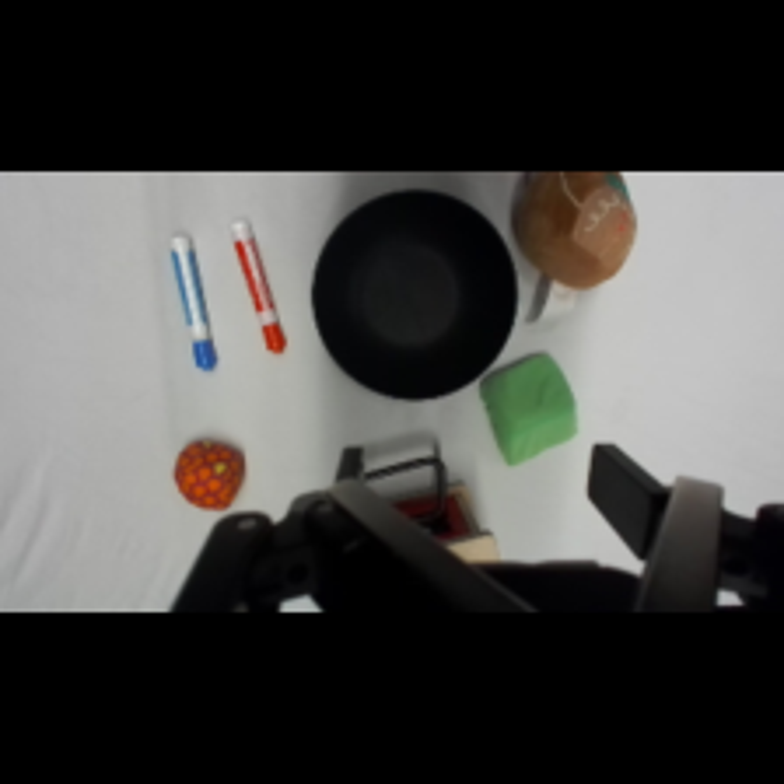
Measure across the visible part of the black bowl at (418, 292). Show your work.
Real span ≈ 17.8 cm
Edges: (313, 294), (516, 294)
Apparent span = 516 − 313 = 203 px
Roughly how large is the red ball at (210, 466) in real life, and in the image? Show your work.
Real span ≈ 6.7 cm
Edges: (210, 439), (210, 509)
Apparent span = 509 − 439 = 70 px
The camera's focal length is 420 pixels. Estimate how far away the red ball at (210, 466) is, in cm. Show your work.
Distance from the camera = focal length × real span ÷ apparent span = 420 × 6.7 ÷ 70 = 40.2 cm
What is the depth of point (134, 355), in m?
0.417
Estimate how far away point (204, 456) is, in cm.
40.2
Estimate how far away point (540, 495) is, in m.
0.485
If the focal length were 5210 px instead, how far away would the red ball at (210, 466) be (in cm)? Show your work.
Distance from the camera = focal length × real span ÷ apparent span = 5210 × 6.7 ÷ 70 = 498.7 cm
